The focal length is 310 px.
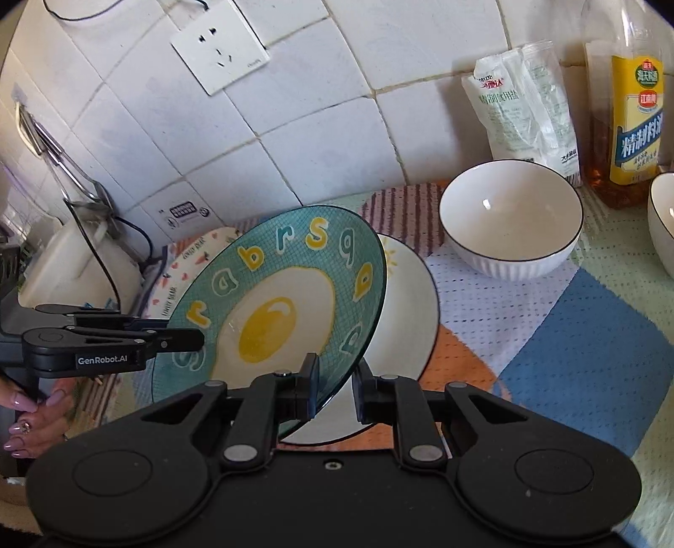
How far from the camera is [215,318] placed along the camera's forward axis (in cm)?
22.6

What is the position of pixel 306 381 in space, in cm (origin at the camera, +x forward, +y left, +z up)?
(10.2, 0.9, -3.0)

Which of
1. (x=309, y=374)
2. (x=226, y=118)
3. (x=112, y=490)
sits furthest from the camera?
(x=226, y=118)

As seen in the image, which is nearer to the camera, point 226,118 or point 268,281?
point 268,281

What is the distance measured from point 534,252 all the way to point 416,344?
0.440 ft

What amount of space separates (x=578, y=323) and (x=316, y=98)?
1.061 ft

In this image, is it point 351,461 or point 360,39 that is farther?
point 360,39

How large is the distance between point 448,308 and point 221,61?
13.18 inches

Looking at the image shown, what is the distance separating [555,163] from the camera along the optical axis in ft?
0.72

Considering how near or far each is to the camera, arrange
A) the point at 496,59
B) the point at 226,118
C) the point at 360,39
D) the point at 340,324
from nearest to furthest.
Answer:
the point at 340,324 < the point at 496,59 < the point at 360,39 < the point at 226,118

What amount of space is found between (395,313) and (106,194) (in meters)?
0.56

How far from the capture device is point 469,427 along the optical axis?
6.6 cm

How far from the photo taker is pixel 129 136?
352 millimetres

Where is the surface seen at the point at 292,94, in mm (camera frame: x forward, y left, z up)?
(287, 43, 212)

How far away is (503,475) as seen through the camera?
46 millimetres

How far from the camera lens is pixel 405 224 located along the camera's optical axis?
323 mm

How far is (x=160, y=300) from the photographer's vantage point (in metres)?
0.44

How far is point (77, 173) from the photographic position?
417mm

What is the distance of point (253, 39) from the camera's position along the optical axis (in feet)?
0.76

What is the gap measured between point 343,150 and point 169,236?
0.40 meters

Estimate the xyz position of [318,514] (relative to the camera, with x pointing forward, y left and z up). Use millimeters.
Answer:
(43, 2, -37)

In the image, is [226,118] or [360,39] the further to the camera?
[226,118]
